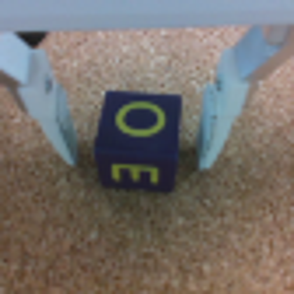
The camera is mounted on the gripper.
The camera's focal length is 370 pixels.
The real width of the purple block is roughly 3.4 cm.
